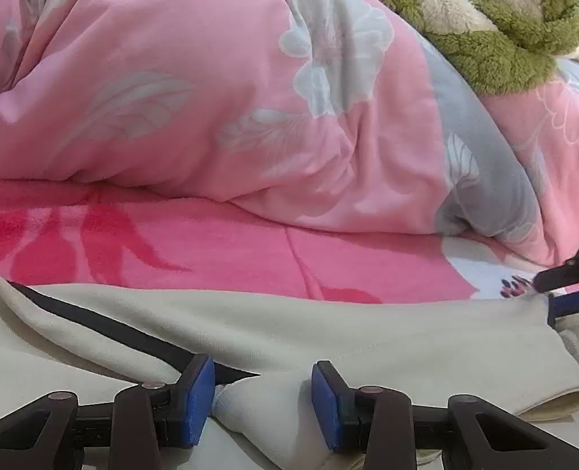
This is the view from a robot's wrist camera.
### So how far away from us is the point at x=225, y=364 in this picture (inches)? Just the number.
6.1

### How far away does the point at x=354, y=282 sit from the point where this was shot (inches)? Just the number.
10.7

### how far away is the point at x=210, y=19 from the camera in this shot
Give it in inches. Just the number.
8.2

